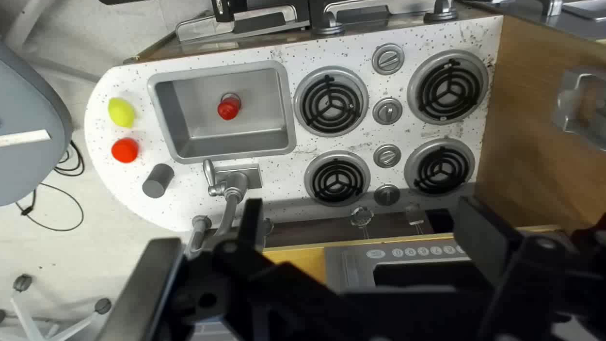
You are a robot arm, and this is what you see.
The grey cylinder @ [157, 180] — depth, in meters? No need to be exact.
Close to 0.66 m.
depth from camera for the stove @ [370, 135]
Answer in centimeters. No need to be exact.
67 cm or so.
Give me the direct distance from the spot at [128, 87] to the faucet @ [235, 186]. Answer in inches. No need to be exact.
Close to 10 in.
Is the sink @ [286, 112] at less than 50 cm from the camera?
No.
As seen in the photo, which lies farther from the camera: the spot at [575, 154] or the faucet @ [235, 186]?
It would be the faucet @ [235, 186].
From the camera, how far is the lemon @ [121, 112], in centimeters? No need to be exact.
Around 62 cm.
